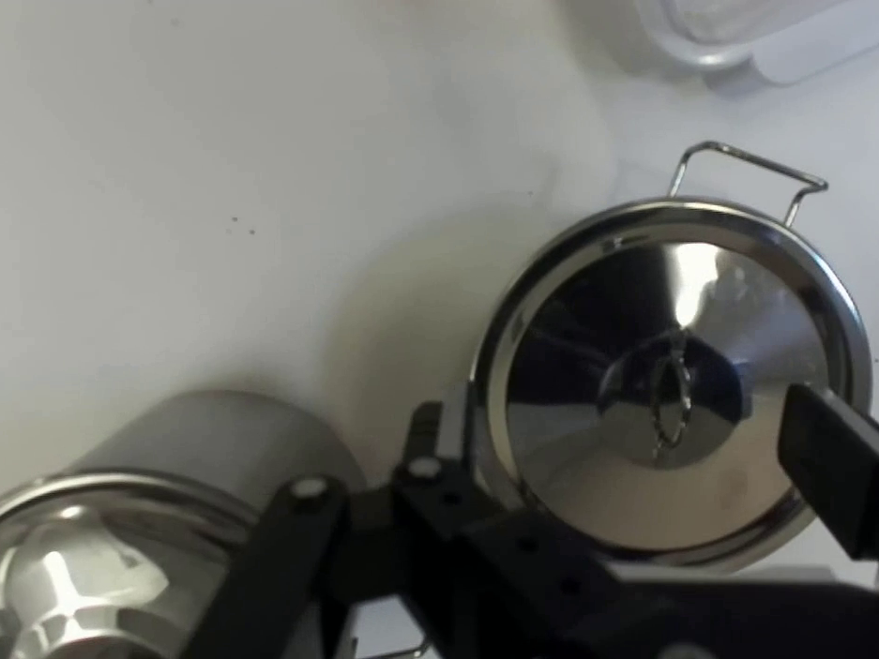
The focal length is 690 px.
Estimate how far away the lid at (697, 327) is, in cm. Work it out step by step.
True span: about 8.9 cm
Edge pixels: (593, 537), (755, 211)
Span in the image = sqrt((755 - 593)^2 + (537 - 211)^2) = 364 px
Depth = focal length * true span / span in the image = 690 * 8.9 / 364 = 16.9 cm
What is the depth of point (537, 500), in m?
0.175
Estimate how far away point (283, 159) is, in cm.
19.7
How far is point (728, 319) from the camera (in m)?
0.164
